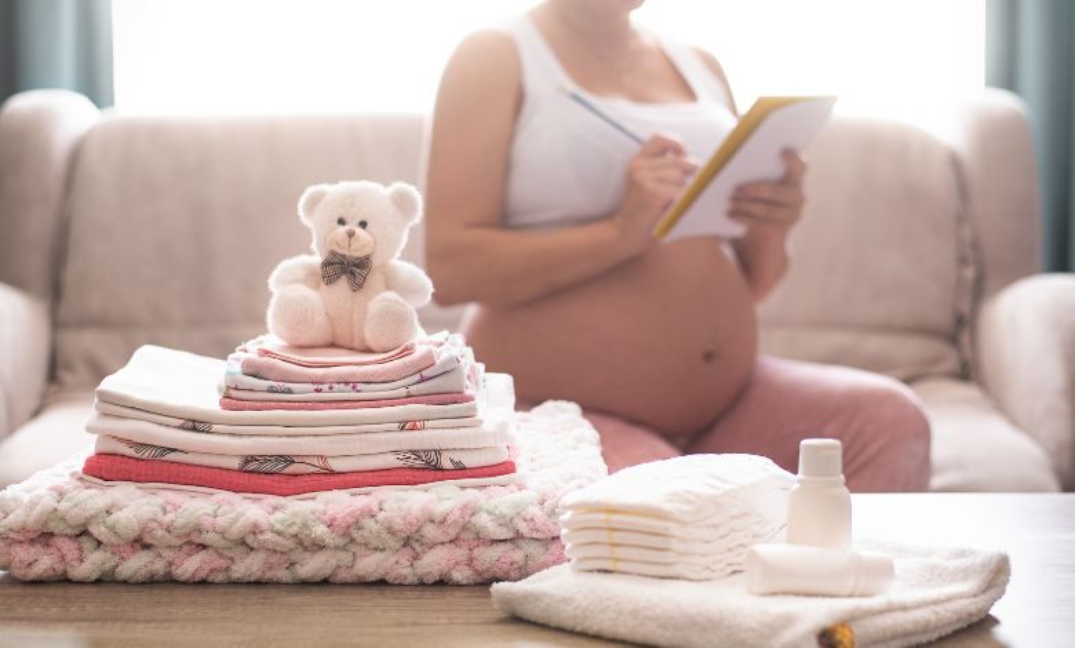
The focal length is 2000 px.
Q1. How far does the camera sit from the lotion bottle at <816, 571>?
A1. 1.2 metres

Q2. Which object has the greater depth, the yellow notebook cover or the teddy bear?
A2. the yellow notebook cover

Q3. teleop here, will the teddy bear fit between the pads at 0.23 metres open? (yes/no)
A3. yes

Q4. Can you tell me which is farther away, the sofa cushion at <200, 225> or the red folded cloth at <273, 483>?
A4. the sofa cushion

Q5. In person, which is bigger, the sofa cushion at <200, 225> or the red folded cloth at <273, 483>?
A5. the sofa cushion

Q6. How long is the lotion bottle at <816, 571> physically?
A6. 0.1 metres

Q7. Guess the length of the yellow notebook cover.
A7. 0.2 metres

